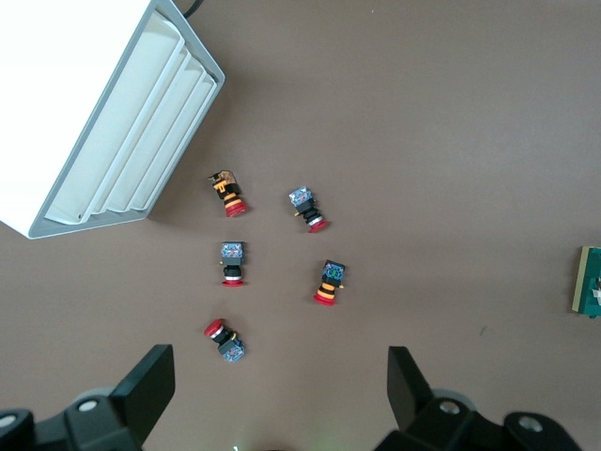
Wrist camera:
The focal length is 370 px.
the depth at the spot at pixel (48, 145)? Roughly 35.8 centimeters.
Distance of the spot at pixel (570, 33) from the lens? Roughly 61.6 centimeters.
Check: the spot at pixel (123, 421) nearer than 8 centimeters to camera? No.
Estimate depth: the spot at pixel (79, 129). Roughly 35.6 centimeters.
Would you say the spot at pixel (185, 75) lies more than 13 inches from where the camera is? Yes.
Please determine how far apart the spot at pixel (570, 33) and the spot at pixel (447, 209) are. Roughly 36.0 centimeters.
